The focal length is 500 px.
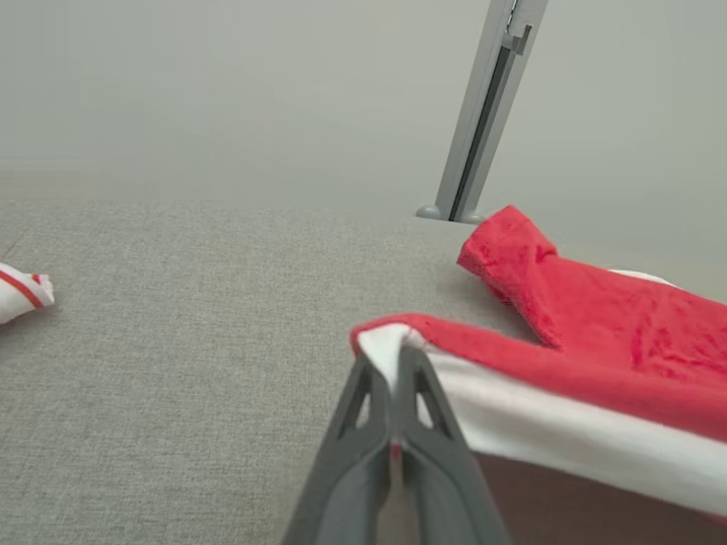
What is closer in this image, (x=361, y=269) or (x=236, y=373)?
(x=236, y=373)

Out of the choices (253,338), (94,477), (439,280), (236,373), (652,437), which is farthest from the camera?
(439,280)

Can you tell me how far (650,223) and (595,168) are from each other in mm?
156

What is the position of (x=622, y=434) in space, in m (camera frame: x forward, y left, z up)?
(0.106, -0.059, -0.037)

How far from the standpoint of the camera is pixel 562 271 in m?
0.330

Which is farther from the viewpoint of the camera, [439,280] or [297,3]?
[297,3]

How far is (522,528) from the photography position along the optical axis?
0.196 metres

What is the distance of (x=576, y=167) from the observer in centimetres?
76.6

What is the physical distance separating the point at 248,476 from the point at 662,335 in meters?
0.274

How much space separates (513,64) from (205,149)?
1.444 ft

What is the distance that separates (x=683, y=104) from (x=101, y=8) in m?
0.785

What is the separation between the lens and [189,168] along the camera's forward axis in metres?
0.751

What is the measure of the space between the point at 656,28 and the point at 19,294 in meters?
0.772

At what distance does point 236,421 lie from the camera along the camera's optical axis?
22.2 centimetres

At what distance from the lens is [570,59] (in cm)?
68.4

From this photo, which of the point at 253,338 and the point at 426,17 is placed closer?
the point at 253,338

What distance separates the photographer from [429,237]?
16.40 inches

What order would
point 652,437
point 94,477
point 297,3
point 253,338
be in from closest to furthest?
point 652,437, point 94,477, point 253,338, point 297,3

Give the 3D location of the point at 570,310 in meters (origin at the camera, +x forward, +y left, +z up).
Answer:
(0.313, -0.135, -0.024)

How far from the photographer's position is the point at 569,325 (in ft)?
0.985

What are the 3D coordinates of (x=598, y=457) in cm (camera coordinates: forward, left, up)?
(10.9, -5.5, -4.3)

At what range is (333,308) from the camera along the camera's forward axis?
0.302 metres

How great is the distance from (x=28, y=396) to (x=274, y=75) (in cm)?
56.2
